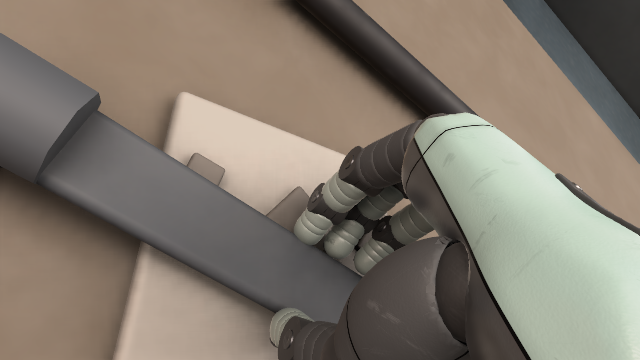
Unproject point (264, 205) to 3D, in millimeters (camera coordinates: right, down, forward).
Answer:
(-26, 12, 212)

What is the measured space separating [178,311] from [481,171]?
126 millimetres

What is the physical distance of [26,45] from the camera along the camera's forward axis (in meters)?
0.187

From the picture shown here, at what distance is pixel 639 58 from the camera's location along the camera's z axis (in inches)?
120.38

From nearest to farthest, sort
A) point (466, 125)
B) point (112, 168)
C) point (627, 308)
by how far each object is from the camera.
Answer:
1. point (627, 308)
2. point (466, 125)
3. point (112, 168)

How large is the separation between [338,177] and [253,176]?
5.0cm

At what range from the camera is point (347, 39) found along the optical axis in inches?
11.58

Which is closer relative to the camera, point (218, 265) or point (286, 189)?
point (218, 265)

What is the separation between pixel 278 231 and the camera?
195 mm

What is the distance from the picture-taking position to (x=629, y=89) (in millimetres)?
3212

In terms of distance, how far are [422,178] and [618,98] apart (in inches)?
149.00

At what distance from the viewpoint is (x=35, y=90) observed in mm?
139

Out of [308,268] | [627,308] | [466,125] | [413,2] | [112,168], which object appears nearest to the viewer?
[627,308]

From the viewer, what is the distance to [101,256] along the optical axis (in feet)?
0.568

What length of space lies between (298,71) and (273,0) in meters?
0.052

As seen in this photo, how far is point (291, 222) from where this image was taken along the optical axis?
211 millimetres

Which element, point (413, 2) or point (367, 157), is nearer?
point (367, 157)

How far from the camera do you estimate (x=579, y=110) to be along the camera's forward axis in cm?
51.8

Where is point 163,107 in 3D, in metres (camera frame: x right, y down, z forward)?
(-0.074, -0.034, 0.213)

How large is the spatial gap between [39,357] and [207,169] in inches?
3.58

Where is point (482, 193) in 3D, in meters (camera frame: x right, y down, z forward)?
(0.036, 0.003, 0.099)

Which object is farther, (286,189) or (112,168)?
(286,189)

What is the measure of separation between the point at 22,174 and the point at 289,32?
0.183 m
